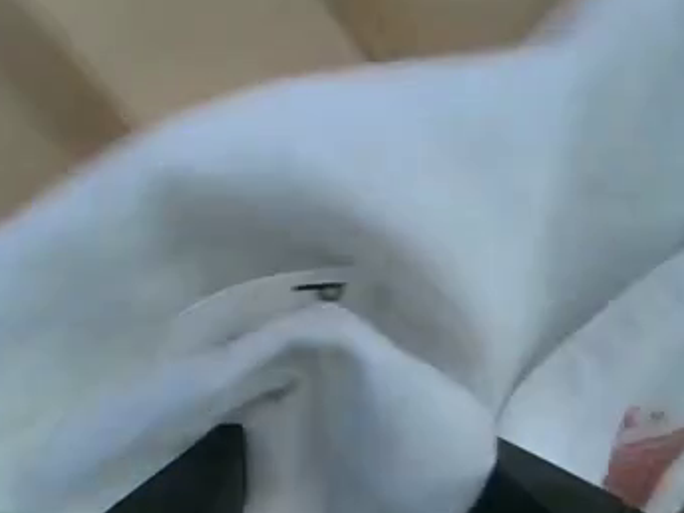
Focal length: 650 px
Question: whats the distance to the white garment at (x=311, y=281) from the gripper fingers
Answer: Approx. 30 millimeters.

